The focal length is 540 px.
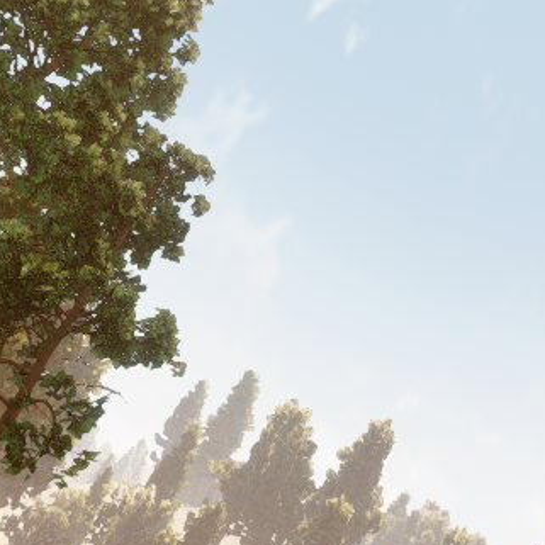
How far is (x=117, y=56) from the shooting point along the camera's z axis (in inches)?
1269

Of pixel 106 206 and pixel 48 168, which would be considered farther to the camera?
pixel 106 206

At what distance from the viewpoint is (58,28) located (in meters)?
30.9

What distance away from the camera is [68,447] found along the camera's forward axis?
74.4 feet

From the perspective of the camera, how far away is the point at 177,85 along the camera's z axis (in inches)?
1480

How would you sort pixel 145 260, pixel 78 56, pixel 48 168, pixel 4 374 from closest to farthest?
1. pixel 48 168
2. pixel 78 56
3. pixel 145 260
4. pixel 4 374

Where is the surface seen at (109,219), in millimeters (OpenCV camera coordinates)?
(-8404, -2418, 31149)

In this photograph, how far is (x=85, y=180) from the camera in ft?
96.3

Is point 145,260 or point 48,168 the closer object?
point 48,168

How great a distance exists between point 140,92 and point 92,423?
2252 centimetres

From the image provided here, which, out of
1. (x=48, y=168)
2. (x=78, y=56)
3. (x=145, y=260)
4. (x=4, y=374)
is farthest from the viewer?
(x=4, y=374)

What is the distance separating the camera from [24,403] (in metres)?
23.6

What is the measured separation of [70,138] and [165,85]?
1106cm

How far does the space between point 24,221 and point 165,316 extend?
8681mm

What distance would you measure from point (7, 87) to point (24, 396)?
47.0 ft

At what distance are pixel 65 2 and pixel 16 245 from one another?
39.3 feet

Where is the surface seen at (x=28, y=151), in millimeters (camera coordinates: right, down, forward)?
(-11404, -5361, 28986)

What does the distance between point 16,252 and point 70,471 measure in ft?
33.2

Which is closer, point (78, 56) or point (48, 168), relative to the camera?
point (48, 168)

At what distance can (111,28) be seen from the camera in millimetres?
31908

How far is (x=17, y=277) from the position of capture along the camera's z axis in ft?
80.4

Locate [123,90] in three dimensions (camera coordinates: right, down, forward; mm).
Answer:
(-7995, -9713, 33710)

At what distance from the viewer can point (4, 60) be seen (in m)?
27.4
